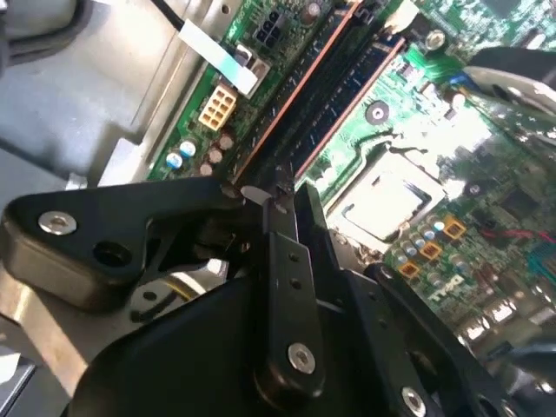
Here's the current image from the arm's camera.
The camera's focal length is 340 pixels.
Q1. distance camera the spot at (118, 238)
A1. 7.2 centimetres, roughly.

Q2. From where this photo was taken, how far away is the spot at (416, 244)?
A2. I'd estimate 20.6 centimetres.

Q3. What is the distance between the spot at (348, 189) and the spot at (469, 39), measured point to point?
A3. It comes to 8.9 centimetres.

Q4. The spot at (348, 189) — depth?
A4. Estimated at 18.9 centimetres.

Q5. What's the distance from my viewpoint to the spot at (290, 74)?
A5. Looks like 15.6 centimetres.

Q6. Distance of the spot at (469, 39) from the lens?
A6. Estimated at 15.5 centimetres.

